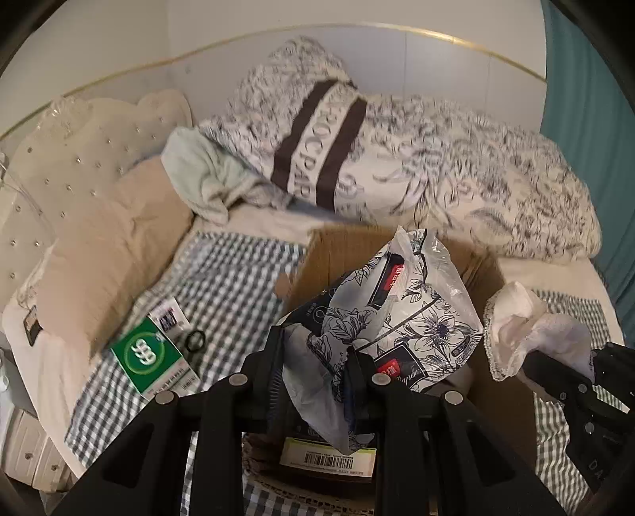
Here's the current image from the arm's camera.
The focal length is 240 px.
**Question:** From where this photo was taken, how far away is the surface at (196, 352)? No need to be exact.
**Answer:** Approx. 0.33 m.

**Question:** From the camera's point of view, which is nearer: the surface at (449, 280) or the surface at (423, 86)?
**Answer:** The surface at (449, 280).

**Question:** Guess how far the surface at (353, 440) is from the lens. No need to be exact.
**Answer:** Approx. 0.09 m.

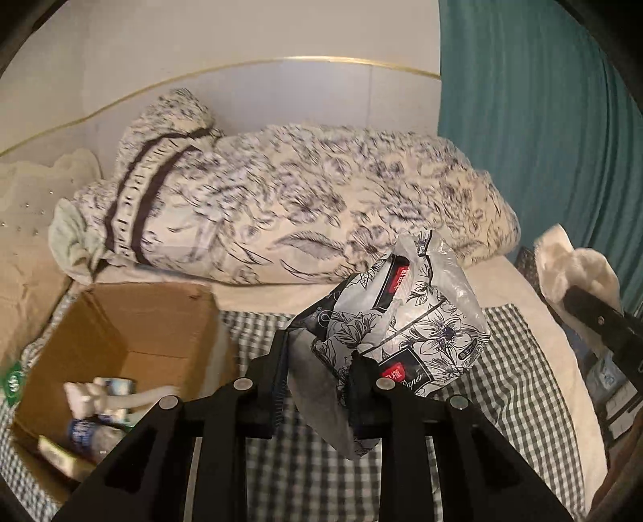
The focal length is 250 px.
**Question:** From where this photo was taken, how far away is the surface at (504, 408)? No need to be exact.
**Answer:** Approx. 0.24 m.

**Question:** From the camera's point of view, which is nearer: the surface at (178, 233) or the surface at (504, 172)?
**Answer:** The surface at (178, 233).

**Question:** Guess how far the surface at (163, 352) is from the lens. No need to be exact.
**Answer:** Approx. 0.33 m.

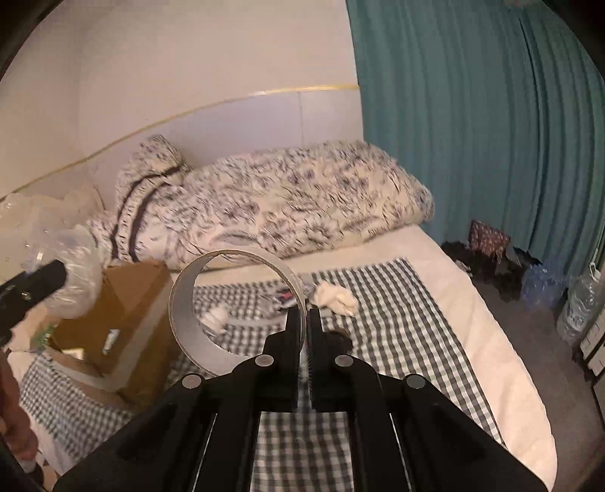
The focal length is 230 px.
**Question:** From where this photo was taken, how far away is the surface at (384, 248)? No need to be exact.
**Answer:** Approx. 0.64 m.

**Question:** From the camera's point of view, which is nearer: the surface at (475, 187) or the surface at (399, 90)?
**Answer:** The surface at (399, 90).

**Question:** Guess how far the surface at (469, 394) is from the lens. No need to be exact.
**Answer:** Approx. 0.23 m.

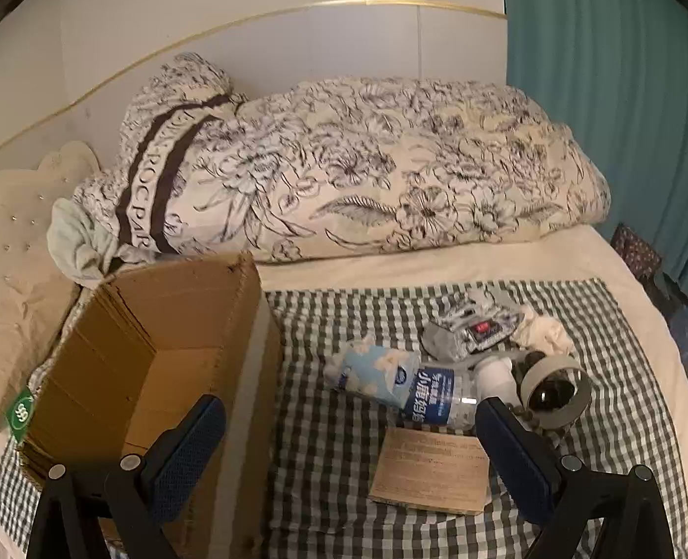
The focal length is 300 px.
**Question:** From where this photo was taken, how far away is the surface at (530, 301)? No need to be exact.
**Answer:** Approx. 0.39 m.

**Question:** From the camera's point of view, which is nearer: the surface at (422, 448) or the surface at (104, 289)?
**Answer:** The surface at (422, 448).

**Question:** Guess how far the surface at (505, 275) is from the lens. No need to be exact.
**Answer:** Approx. 0.46 m.

